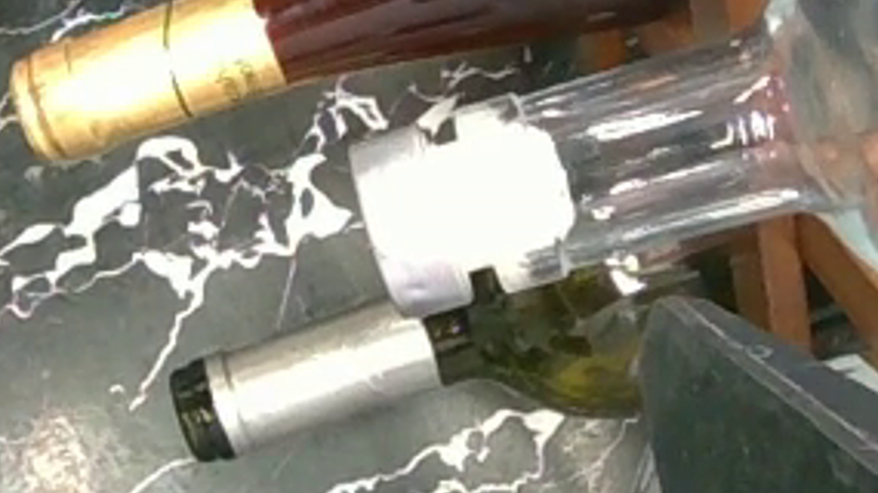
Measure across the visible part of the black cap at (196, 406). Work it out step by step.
Actual size: about 2.6 cm
Endpoints: (183, 364), (213, 461)
Size in pixels = sqrt((213 - 183)^2 + (461 - 364)^2) = 102 px
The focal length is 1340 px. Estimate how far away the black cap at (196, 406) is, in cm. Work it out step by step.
Depth = focal length * actual size / size in pixels = 1340 * 2.6 / 102 = 34.2 cm
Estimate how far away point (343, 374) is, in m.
0.348
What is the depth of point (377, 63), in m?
0.312
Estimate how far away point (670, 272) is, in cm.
32.4
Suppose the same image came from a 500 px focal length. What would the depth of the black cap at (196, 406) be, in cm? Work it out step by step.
Depth = focal length * actual size / size in pixels = 500 * 2.6 / 102 = 12.7 cm
